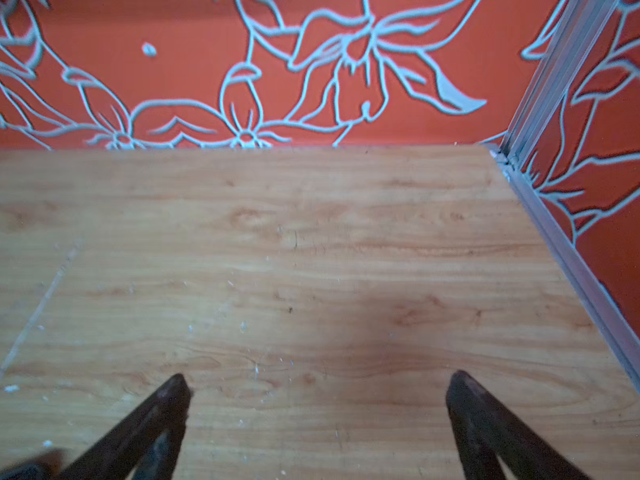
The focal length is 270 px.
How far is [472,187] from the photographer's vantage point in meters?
0.37

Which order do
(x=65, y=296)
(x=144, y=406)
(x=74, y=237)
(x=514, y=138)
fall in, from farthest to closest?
(x=514, y=138) → (x=74, y=237) → (x=65, y=296) → (x=144, y=406)

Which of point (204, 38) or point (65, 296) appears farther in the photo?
point (204, 38)

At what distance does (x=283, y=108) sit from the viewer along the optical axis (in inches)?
17.48

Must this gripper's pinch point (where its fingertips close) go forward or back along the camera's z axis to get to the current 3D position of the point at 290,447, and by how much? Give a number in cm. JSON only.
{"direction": "forward", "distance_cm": 10.6}

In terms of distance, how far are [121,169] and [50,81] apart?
179 millimetres

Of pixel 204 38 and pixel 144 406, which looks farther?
pixel 204 38

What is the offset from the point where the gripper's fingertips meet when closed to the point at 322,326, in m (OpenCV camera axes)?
(0.001, 0.028, 0.161)

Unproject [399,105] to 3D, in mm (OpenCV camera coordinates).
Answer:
(130, -205, 432)

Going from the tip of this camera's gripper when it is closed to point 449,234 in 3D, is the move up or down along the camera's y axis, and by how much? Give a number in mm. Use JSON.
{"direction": "up", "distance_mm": 55}

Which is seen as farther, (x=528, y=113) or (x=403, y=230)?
(x=528, y=113)

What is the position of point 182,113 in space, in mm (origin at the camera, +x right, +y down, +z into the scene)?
(-236, -202, 458)

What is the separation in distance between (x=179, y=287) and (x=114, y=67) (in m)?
0.36

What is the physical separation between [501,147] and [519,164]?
1.56 inches

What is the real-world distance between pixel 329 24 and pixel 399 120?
0.565 feet

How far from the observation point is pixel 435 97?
0.42 metres

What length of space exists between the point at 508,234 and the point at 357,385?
240mm

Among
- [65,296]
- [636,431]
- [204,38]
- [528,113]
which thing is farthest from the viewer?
[528,113]

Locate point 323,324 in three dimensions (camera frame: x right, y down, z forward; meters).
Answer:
(0.003, 0.075, 0.259)

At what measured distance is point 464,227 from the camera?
1.067 feet

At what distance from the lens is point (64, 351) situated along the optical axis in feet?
0.84

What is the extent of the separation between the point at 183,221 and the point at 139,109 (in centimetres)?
25.0

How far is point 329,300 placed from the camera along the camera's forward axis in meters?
0.27

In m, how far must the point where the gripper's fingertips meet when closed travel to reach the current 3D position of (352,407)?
0.14

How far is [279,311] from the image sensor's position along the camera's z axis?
0.885 feet

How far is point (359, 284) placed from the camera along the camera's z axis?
0.932ft

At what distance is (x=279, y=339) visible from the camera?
0.25m
